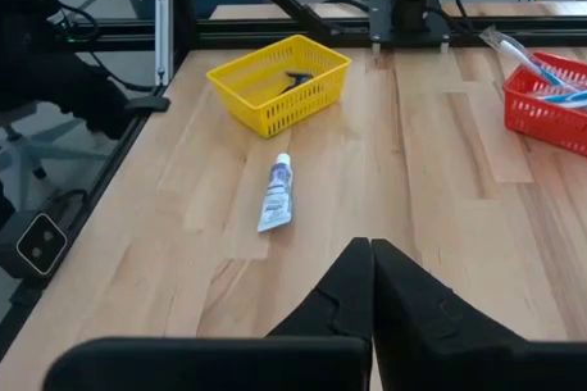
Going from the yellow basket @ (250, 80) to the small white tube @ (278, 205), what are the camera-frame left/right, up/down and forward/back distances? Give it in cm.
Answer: right 6 centimetres, down 16 centimetres, back 15 centimetres
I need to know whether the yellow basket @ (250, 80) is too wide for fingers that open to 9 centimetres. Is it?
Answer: yep
